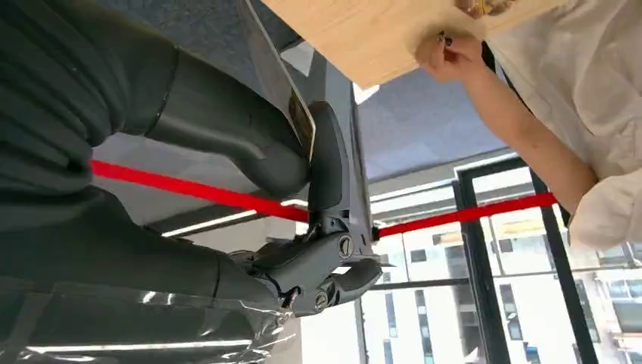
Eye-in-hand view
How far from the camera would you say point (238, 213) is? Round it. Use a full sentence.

Point (238, 213) is at a depth of 150 inches.

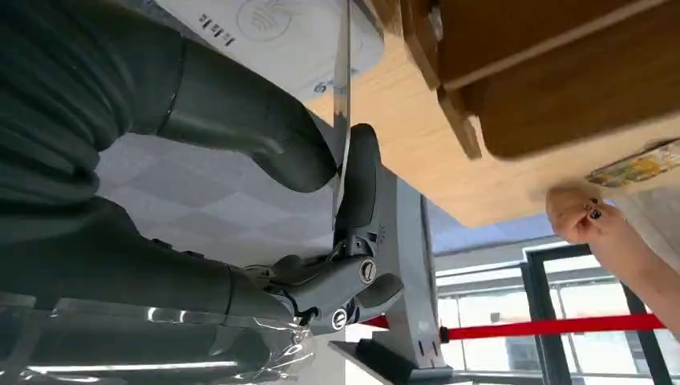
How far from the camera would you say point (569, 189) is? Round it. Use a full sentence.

Point (569, 189) is at a depth of 18 inches.

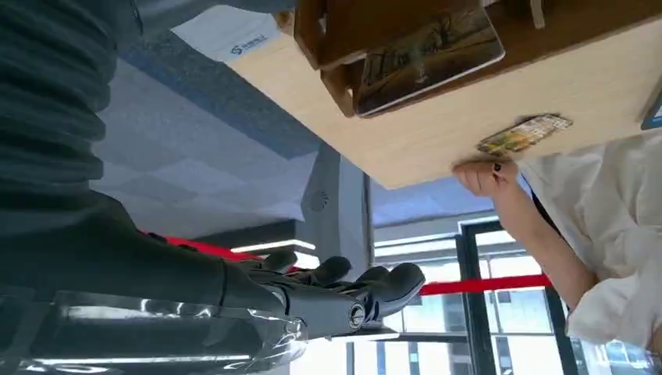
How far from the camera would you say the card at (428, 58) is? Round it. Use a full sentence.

The card at (428, 58) is at a depth of 5 inches.

